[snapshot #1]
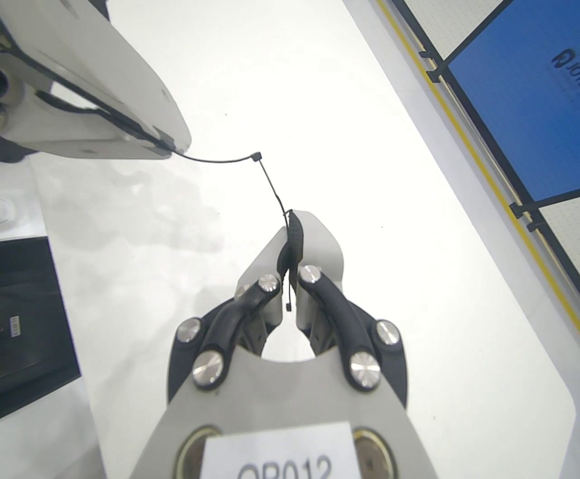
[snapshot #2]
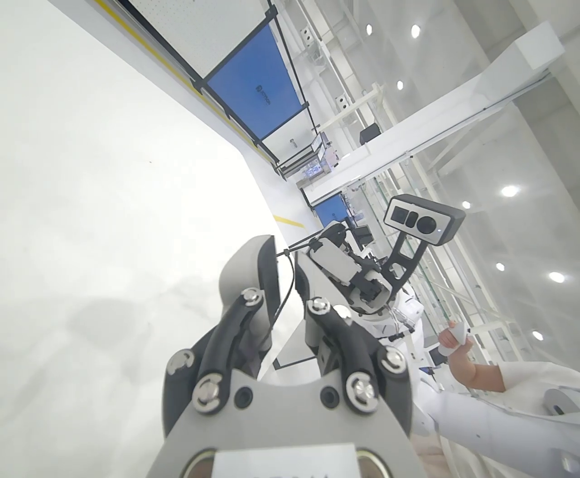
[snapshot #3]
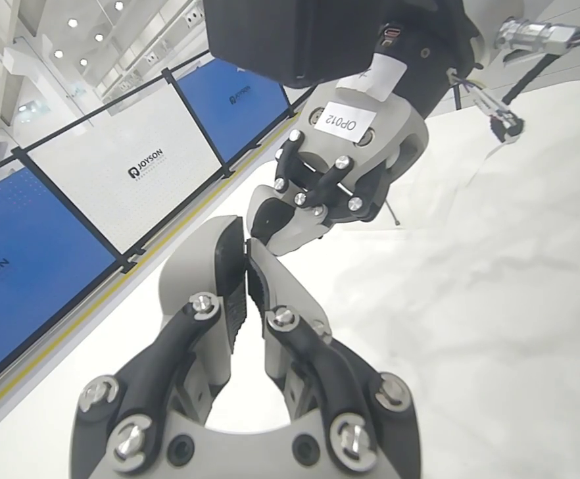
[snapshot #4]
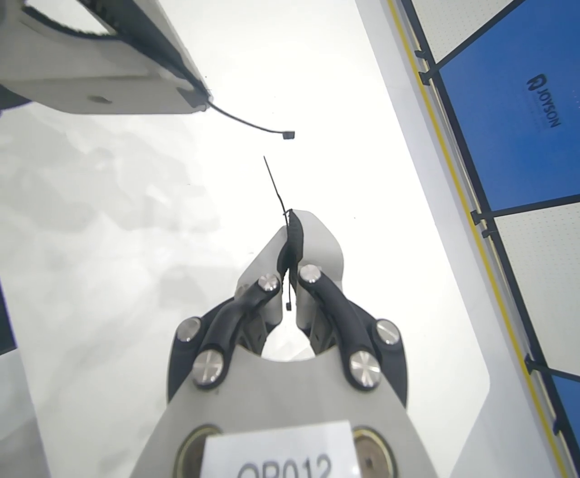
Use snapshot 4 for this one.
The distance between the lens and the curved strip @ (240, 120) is 0.265 m.
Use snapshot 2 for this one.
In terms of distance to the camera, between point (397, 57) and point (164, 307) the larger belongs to point (397, 57).
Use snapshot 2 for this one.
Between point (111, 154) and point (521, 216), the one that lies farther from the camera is point (521, 216).
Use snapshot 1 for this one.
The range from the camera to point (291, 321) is 0.223 m.
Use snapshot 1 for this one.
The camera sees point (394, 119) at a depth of 0.419 m.
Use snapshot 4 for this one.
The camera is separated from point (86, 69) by 0.074 m.
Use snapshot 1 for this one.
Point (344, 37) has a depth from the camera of 0.446 m.
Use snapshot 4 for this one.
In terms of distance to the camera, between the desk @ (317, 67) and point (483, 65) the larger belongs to point (483, 65).
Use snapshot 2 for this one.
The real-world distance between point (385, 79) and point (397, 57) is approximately 0.413 m.
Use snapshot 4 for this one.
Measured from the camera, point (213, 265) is 0.214 m away.
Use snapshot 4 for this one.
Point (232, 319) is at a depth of 0.069 m.
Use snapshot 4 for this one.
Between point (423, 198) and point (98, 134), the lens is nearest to point (98, 134).
